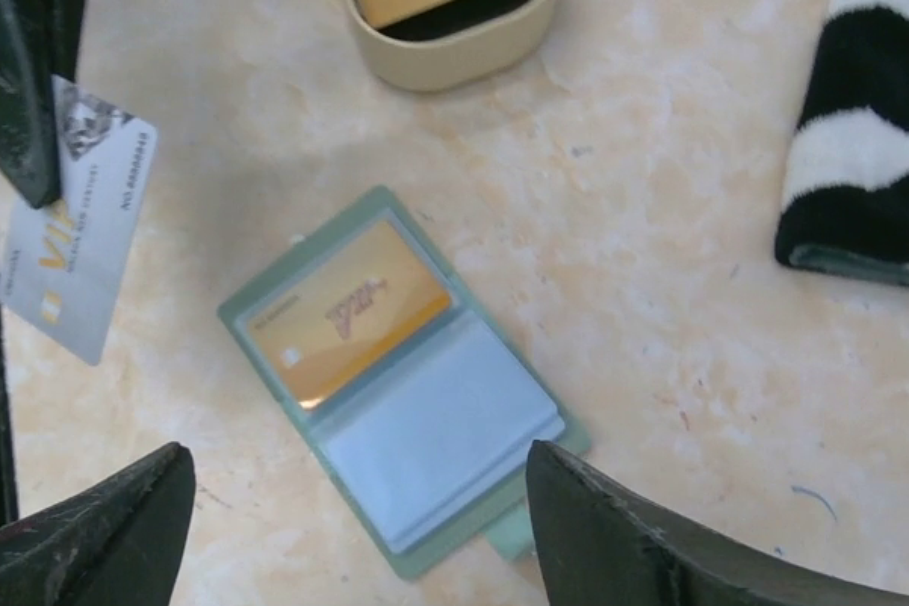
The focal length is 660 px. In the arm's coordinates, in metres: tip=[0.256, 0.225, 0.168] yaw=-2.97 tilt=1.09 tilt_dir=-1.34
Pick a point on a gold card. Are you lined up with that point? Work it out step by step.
Gold card: at (369, 295)
Spot straight below the gripper: (401, 484)
Gap right in the picture: about -0.014 m
Gap up in the picture: about 0.088 m
Picture right, in the arm's axes = (cos(yaw), sin(yaw)) = (cos(-2.97), sin(-2.97)) = (-0.985, -0.171)
Picture up, in the arm's axes = (-sin(yaw), cos(yaw)) = (0.171, -0.985)
Move = gap right * picture right + gap up * picture up = -0.014 * (-0.985, -0.171) + 0.088 * (0.171, -0.985) = (0.029, -0.084) m
Goal = tip + move = (0.256, 0.225) + (0.029, -0.084) = (0.285, 0.141) m
Distance to move = sqrt(0.029^2 + (-0.084)^2) = 0.089 m
Lined up (within 0.02 m)? 0.089 >= 0.02, so no
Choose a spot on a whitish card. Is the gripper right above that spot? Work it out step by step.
Whitish card: at (67, 238)
Spot straight below the gripper: (401, 484)
Gap right in the picture: about -0.106 m
Gap up in the picture: about 0.078 m
Picture right, in the arm's axes = (cos(yaw), sin(yaw)) = (cos(-2.97), sin(-2.97)) = (-0.985, -0.171)
Picture up, in the arm's axes = (-sin(yaw), cos(yaw)) = (0.171, -0.985)
Move = gap right * picture right + gap up * picture up = -0.106 * (-0.985, -0.171) + 0.078 * (0.171, -0.985) = (0.118, -0.059) m
Goal = tip + move = (0.256, 0.225) + (0.118, -0.059) = (0.374, 0.166) m
Distance to move = sqrt(0.118^2 + (-0.059)^2) = 0.132 m
Lined up (within 0.02 m)? 0.132 >= 0.02, so no
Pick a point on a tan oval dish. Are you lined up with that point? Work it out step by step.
Tan oval dish: at (436, 64)
Spot straight below the gripper: (401, 484)
Gap right in the picture: about 0.019 m
Gap up in the picture: about 0.195 m
Picture right, in the arm's axes = (cos(yaw), sin(yaw)) = (cos(-2.97), sin(-2.97)) = (-0.985, -0.171)
Picture up, in the arm's axes = (-sin(yaw), cos(yaw)) = (0.171, -0.985)
Move = gap right * picture right + gap up * picture up = 0.019 * (-0.985, -0.171) + 0.195 * (0.171, -0.985) = (0.015, -0.195) m
Goal = tip + move = (0.256, 0.225) + (0.015, -0.195) = (0.271, 0.030) m
Distance to move = sqrt(0.015^2 + (-0.195)^2) = 0.196 m
Lined up (within 0.02 m)? 0.196 >= 0.02, so no
